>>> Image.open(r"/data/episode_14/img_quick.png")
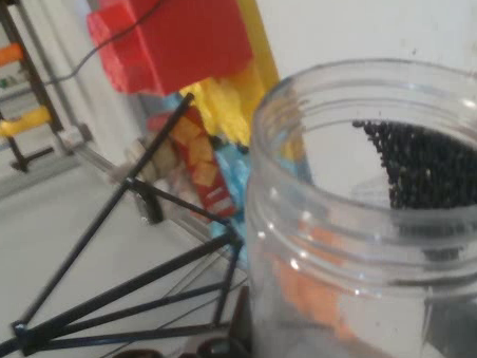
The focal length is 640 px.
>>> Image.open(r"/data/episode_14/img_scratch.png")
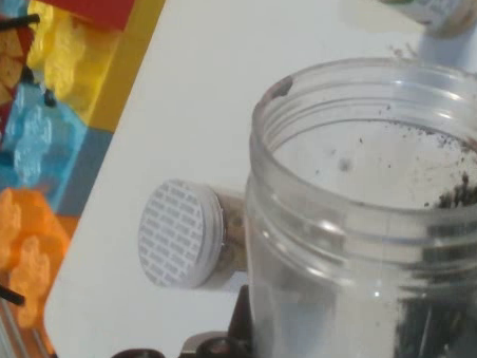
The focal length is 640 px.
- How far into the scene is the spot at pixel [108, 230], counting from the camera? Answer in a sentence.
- The spot at pixel [108, 230] has a depth from the camera of 64.6 cm.
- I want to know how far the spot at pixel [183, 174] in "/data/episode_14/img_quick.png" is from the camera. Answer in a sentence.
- The distance between the lens and the spot at pixel [183, 174] in "/data/episode_14/img_quick.png" is 114.3 cm.
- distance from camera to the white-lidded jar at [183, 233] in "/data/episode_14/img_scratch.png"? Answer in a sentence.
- Relative to the camera, the white-lidded jar at [183, 233] in "/data/episode_14/img_scratch.png" sits at a depth of 35.7 cm.
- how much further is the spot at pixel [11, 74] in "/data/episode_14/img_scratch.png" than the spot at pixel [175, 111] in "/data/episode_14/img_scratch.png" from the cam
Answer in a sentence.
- Measured from the camera, the spot at pixel [11, 74] in "/data/episode_14/img_scratch.png" sits behind the spot at pixel [175, 111] in "/data/episode_14/img_scratch.png" by 44.5 cm.
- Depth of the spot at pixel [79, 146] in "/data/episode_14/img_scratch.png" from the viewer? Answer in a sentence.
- In camera coordinates, the spot at pixel [79, 146] in "/data/episode_14/img_scratch.png" has a depth of 93.1 cm.
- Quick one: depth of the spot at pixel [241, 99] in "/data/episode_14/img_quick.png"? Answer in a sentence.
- The spot at pixel [241, 99] in "/data/episode_14/img_quick.png" appears at a camera distance of 95.1 cm.
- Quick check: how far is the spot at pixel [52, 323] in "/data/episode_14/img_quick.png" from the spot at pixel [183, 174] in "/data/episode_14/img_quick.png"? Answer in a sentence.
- The actual distance between the spot at pixel [52, 323] in "/data/episode_14/img_quick.png" and the spot at pixel [183, 174] in "/data/episode_14/img_quick.png" is close to 33.7 cm.
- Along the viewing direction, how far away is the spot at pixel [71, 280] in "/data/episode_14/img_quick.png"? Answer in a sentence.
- Along the camera's viewing axis, the spot at pixel [71, 280] in "/data/episode_14/img_quick.png" is 169.2 cm out.
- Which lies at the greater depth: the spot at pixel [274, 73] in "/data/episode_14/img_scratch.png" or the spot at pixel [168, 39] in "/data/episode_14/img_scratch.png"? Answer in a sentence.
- When the spot at pixel [274, 73] in "/data/episode_14/img_scratch.png" and the spot at pixel [168, 39] in "/data/episode_14/img_scratch.png" are compared by camera distance, the farther is the spot at pixel [168, 39] in "/data/episode_14/img_scratch.png".
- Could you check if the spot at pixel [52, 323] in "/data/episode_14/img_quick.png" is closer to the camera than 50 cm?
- No.
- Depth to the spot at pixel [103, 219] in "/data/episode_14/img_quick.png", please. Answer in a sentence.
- Seen from the camera, the spot at pixel [103, 219] in "/data/episode_14/img_quick.png" lies at a depth of 108.6 cm.
